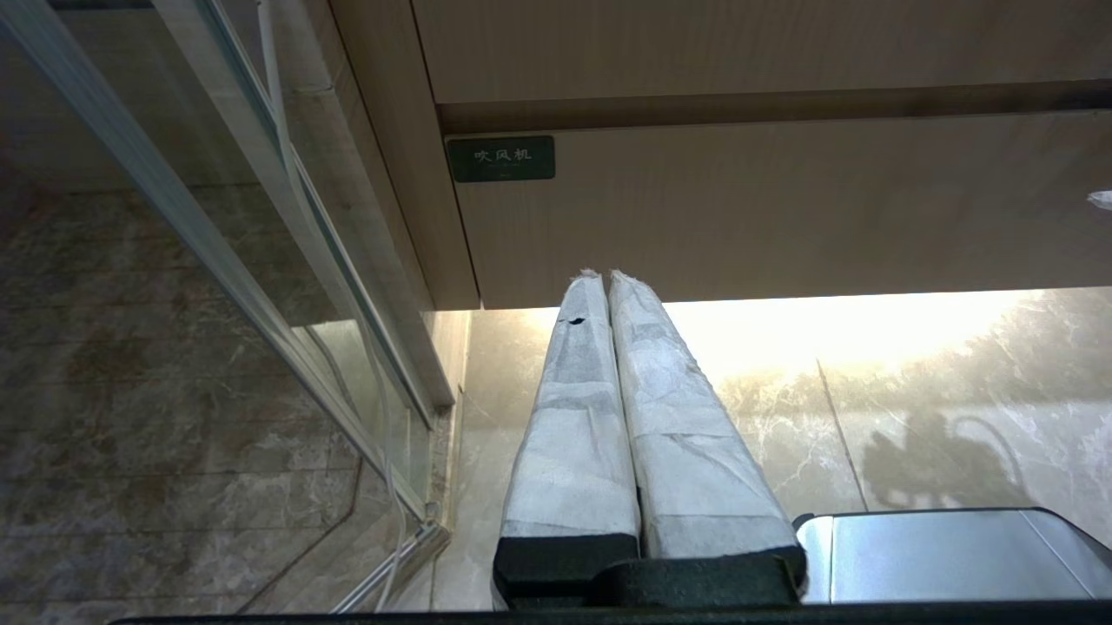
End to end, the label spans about 10.4cm.
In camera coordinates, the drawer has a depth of 61.5cm.
